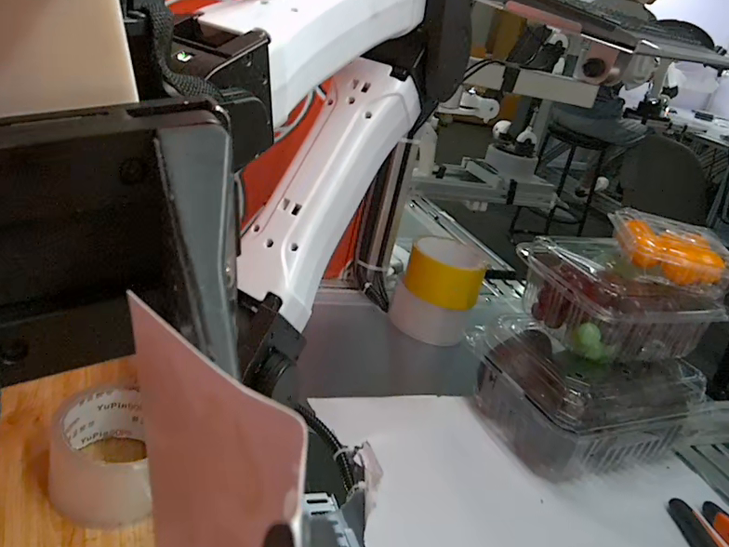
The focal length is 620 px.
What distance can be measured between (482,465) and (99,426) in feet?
1.097

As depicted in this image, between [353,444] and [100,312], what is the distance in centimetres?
43.3

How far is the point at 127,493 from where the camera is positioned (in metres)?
0.426

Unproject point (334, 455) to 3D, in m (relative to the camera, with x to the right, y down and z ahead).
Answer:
(-0.029, 0.141, 0.552)

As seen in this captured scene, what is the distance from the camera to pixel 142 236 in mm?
165

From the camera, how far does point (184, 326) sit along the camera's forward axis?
0.426 ft

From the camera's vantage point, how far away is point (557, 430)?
1.896 ft

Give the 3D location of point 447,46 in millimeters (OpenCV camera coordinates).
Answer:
(62, -165, 475)

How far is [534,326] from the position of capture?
0.649 meters

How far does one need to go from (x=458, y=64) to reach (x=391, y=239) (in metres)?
0.355

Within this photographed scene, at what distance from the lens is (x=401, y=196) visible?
0.797 metres

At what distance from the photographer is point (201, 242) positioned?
13.9 cm

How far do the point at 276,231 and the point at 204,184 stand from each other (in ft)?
0.999

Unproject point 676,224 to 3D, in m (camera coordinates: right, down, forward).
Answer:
(0.300, -0.050, 0.652)

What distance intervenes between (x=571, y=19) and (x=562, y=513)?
414mm

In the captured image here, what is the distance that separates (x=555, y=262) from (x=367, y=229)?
0.258m

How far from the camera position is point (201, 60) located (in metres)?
0.270

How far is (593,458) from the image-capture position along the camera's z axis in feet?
1.997
